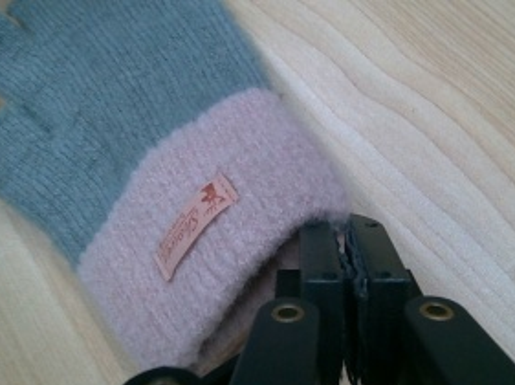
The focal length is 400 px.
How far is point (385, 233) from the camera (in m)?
0.094
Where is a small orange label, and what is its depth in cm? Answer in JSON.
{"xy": [195, 226], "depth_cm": 12.1}
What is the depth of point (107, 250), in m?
0.123
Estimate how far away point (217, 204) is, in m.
0.112
